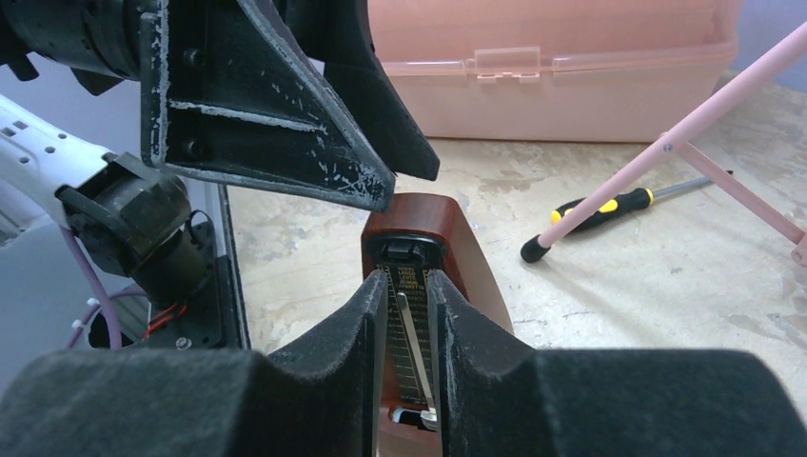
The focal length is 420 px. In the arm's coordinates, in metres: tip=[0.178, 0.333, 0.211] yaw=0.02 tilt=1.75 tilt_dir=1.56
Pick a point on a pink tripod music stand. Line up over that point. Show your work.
Pink tripod music stand: at (671, 145)
Spot straight below the gripper: below the image
Gap right in the image ~ 0.168 m
Gap up in the image ~ 0.142 m
Image right, in the arm's axes = (cos(yaw), sin(yaw)) = (cos(0.02), sin(0.02)) = (1.000, 0.020)
Image up, in the arm's axes = (-sin(yaw), cos(yaw)) = (-0.020, 1.000)
Move = gap right * image right + gap up * image up = 0.168 * (1.000, 0.020) + 0.142 * (-0.020, 1.000) = (0.165, 0.145) m
Goal = tip + move = (0.178, 0.333) + (0.165, 0.145) = (0.343, 0.478) m
Distance to move = sqrt(0.165**2 + 0.145**2) = 0.220 m
Lined up before the move (within 0.02 m)? 0.220 >= 0.02, so no
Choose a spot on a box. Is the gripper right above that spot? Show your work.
Box: at (556, 70)
Spot straight below the gripper: below the image
Gap right in the image ~ 0.142 m
Gap up in the image ~ 0.329 m
Image right, in the arm's axes = (cos(yaw), sin(yaw)) = (cos(0.02), sin(0.02)) = (1.000, 0.020)
Image up, in the arm's axes = (-sin(yaw), cos(yaw)) = (-0.020, 1.000)
Move = gap right * image right + gap up * image up = 0.142 * (1.000, 0.020) + 0.329 * (-0.020, 1.000) = (0.135, 0.332) m
Goal = tip + move = (0.178, 0.333) + (0.135, 0.332) = (0.313, 0.665) m
Distance to move = sqrt(0.135**2 + 0.332**2) = 0.358 m
Lined up (within 0.02 m)? 0.358 >= 0.02, so no
